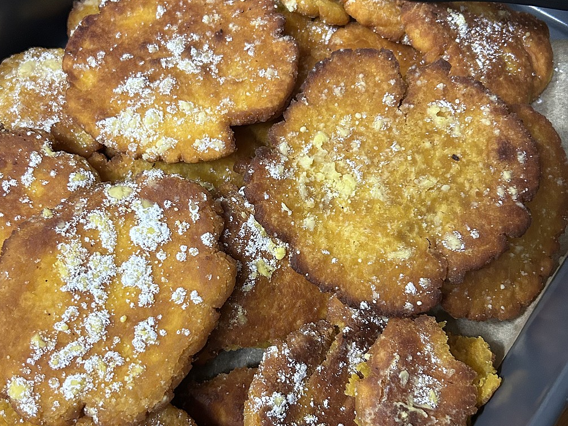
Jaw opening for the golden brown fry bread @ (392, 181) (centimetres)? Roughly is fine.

12 cm

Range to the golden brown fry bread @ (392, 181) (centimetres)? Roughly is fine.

32 cm

